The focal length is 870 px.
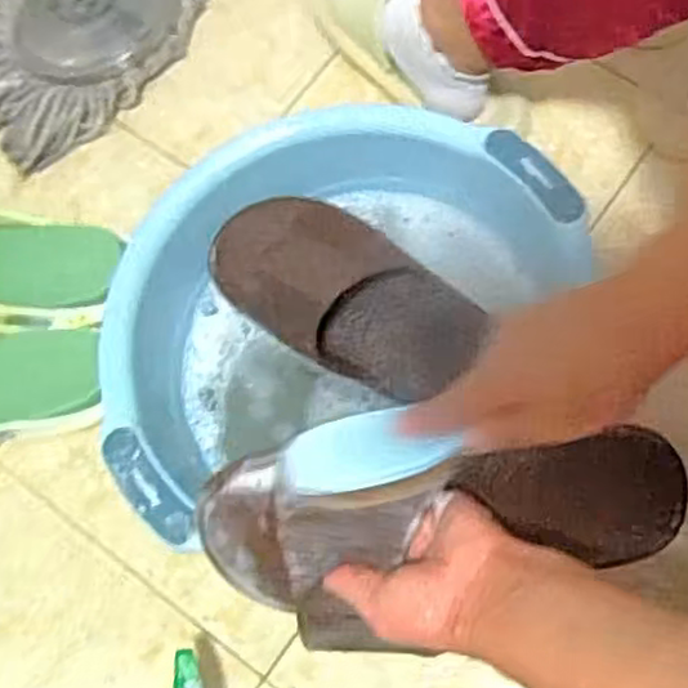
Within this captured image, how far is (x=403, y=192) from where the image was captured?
0.75 metres

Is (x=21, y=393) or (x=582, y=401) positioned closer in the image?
(x=582, y=401)

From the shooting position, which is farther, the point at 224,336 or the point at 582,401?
the point at 224,336

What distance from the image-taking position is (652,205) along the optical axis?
0.78 m

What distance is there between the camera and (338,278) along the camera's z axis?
643 millimetres

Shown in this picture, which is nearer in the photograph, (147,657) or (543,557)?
(543,557)

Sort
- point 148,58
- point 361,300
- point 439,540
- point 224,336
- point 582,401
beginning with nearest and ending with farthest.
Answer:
point 582,401 < point 439,540 < point 361,300 < point 224,336 < point 148,58

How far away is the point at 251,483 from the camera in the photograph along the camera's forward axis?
0.53 m

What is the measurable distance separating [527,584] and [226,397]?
0.39m

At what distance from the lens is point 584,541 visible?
0.53 meters

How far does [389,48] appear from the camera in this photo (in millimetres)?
816

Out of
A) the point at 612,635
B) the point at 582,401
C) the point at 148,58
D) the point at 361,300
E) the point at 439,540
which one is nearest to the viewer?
the point at 612,635

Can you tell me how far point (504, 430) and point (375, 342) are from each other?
0.823 feet

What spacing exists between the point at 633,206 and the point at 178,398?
0.44 meters

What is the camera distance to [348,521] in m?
0.49

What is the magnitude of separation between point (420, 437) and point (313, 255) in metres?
0.23

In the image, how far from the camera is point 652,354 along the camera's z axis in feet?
1.22

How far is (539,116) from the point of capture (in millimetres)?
821

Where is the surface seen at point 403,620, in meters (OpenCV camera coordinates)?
(0.031, 0.140, 0.435)

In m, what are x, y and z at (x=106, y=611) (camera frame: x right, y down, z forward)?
(-0.190, 0.218, 0.734)

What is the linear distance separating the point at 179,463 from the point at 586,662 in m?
0.43

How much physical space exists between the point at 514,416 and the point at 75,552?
474mm

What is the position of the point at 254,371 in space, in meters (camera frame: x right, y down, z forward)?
(-0.072, 0.023, 0.736)
